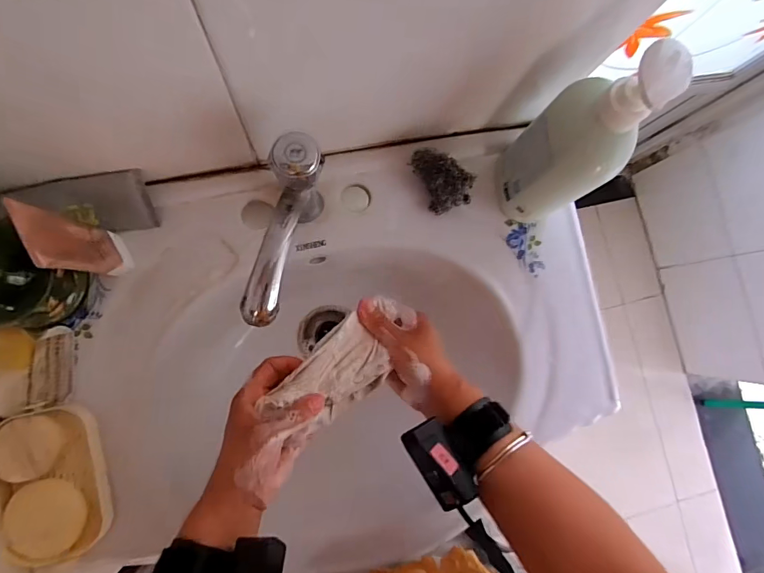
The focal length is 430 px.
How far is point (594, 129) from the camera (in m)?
0.363
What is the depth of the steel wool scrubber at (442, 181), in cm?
46.2
